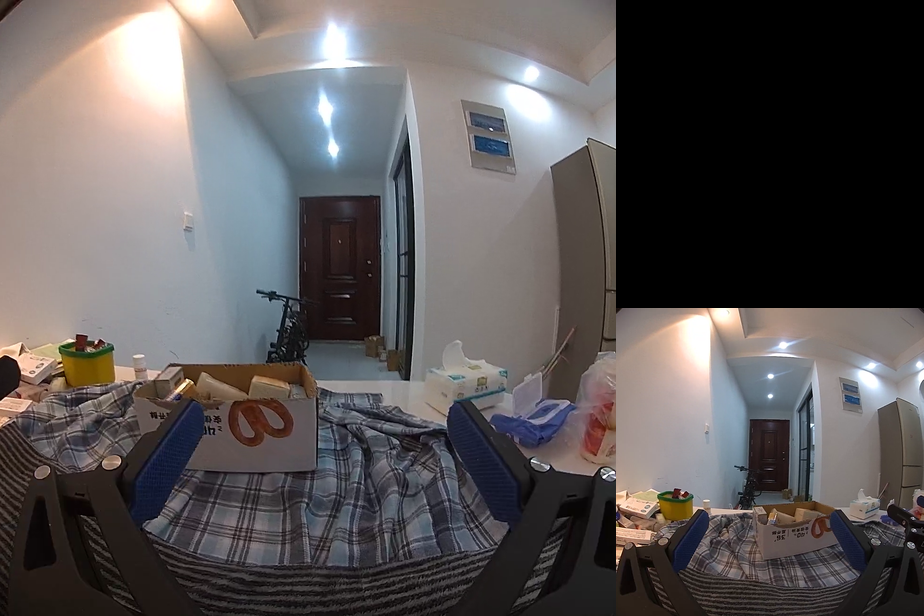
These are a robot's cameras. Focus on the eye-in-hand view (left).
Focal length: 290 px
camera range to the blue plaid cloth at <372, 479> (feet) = 0.9
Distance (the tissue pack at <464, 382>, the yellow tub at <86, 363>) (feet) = 2.4
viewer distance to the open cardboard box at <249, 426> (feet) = 0.9
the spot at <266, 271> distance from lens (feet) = 9.4
